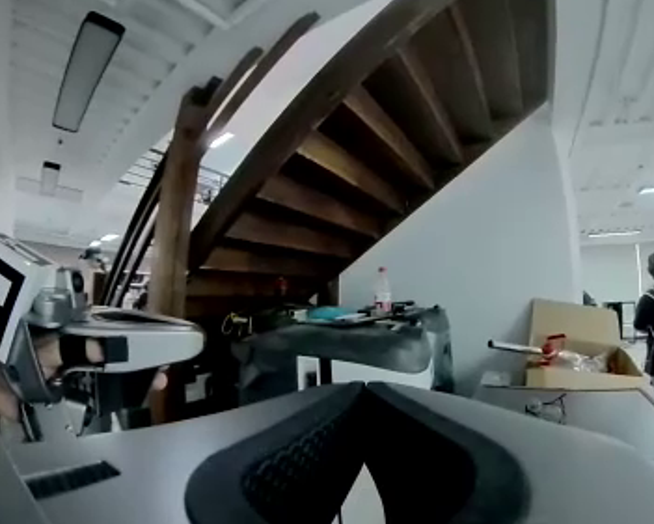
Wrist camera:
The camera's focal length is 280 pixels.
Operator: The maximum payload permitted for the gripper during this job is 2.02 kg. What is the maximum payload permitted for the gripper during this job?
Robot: The maximum permitted payload is 2.02 kg.
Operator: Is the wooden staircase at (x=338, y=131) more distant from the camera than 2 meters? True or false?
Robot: false
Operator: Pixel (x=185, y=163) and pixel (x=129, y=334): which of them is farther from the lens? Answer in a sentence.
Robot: Checking pixel (x=185, y=163) against pixel (x=129, y=334), the farther from the camera turns out to be pixel (x=185, y=163).
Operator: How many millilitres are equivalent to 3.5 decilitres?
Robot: 350 millilitres
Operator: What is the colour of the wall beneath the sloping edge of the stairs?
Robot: White
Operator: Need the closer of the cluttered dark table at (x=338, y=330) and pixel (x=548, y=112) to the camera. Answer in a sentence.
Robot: Out of the cluttered dark table at (x=338, y=330) and pixel (x=548, y=112), closest to the camera is the cluttered dark table at (x=338, y=330).
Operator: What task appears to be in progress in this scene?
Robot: Operating or testing robotic equipment
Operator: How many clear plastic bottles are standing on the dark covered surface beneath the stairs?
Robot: One
